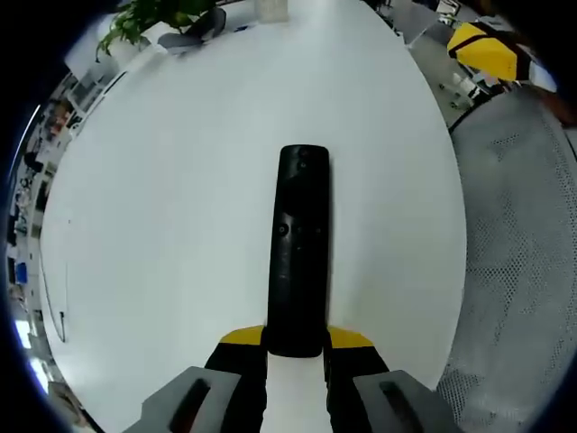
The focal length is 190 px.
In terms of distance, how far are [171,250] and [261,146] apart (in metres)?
0.122

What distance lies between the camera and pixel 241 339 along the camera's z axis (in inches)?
3.32

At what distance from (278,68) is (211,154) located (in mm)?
154

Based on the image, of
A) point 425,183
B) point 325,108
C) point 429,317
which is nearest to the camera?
point 429,317

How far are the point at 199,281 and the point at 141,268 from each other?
0.076m

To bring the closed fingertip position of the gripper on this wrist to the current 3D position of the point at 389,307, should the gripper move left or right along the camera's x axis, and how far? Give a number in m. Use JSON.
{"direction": "right", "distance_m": 0.072}

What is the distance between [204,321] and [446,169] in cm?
26.7

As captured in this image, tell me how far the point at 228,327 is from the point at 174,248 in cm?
8.1

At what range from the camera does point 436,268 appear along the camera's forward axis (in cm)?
12.9

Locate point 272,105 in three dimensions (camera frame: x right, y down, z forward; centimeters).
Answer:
(-2.6, -13.0, 16.6)

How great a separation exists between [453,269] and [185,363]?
10.18 inches

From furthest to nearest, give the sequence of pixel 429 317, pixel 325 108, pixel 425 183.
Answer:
pixel 325 108
pixel 425 183
pixel 429 317

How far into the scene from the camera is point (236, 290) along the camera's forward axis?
133 mm

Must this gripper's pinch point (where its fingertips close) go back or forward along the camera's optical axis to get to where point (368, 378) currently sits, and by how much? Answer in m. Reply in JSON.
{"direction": "back", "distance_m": 0.072}

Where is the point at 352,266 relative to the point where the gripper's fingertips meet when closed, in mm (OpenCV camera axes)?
(43, -24, 9)

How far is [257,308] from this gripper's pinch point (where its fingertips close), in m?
0.029

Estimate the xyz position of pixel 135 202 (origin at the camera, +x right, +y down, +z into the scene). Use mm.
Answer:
(-180, -31, 152)

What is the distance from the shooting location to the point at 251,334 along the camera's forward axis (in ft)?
0.297

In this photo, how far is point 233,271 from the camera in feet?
0.446

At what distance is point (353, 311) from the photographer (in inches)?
5.01

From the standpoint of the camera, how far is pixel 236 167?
0.153 metres

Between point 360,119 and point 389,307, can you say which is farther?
point 360,119

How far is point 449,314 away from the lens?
0.391ft

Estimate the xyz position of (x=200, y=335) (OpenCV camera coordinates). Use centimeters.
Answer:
(-8.1, 8.7, 12.7)

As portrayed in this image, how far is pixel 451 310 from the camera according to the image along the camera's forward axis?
12.0 cm

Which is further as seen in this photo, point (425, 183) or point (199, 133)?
point (199, 133)

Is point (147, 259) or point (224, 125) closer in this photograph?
point (147, 259)
